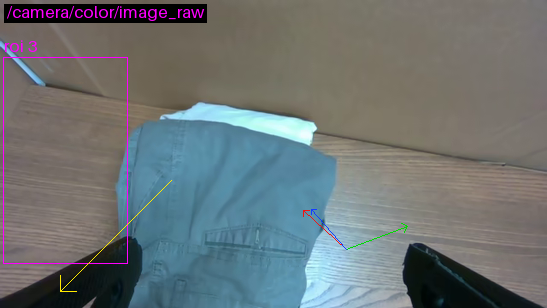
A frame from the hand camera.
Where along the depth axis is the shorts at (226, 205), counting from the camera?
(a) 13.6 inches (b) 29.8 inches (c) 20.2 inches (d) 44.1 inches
(a) 13.6 inches
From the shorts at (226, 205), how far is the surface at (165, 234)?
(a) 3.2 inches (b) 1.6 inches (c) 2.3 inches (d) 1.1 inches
(a) 3.2 inches
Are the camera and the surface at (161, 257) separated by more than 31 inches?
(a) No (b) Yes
(a) No
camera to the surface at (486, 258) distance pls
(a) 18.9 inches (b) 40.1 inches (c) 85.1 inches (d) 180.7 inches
(a) 18.9 inches
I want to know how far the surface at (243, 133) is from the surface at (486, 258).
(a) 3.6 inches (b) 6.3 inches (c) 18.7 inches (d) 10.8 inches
(c) 18.7 inches
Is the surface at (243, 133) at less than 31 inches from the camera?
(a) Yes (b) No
(a) Yes
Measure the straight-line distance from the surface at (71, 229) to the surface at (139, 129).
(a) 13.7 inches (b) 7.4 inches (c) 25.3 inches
(b) 7.4 inches
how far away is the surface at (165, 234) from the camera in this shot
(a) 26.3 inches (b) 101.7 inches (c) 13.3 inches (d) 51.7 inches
(c) 13.3 inches
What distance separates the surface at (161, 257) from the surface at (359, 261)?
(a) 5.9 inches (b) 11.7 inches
(b) 11.7 inches
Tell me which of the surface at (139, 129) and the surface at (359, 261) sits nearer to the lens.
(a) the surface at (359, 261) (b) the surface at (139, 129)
(b) the surface at (139, 129)
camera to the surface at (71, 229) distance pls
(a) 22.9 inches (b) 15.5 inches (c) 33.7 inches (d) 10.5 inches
(b) 15.5 inches
